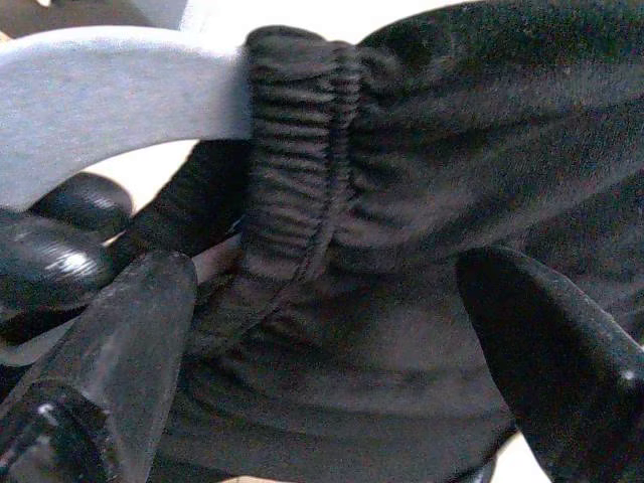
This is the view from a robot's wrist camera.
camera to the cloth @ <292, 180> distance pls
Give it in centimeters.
Around 9.1 cm.
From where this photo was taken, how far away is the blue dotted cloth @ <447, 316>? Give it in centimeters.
No blue dotted cloth in view.
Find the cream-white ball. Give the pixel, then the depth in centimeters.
Not in frame.
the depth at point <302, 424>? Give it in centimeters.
Around 13.9 cm.
